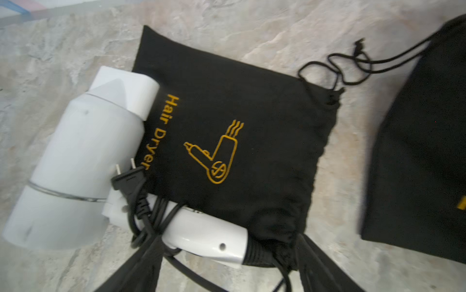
To lose sight of the loose plug @ column 128, row 177 as quickly as possible by panning, which way should the camera go, left or right? right
If a robot told to pick up whichever of the black pouch @ column 239, row 113 or the loose plug @ column 128, row 177 is on the right grabbed the wrong one, which did it grab? the loose plug
Suppose you tipped the photo onto its side so its top edge faced right. Which of the loose plug @ column 128, row 177 or the black pouch @ column 239, row 113 would sit nearer the right edge? the black pouch
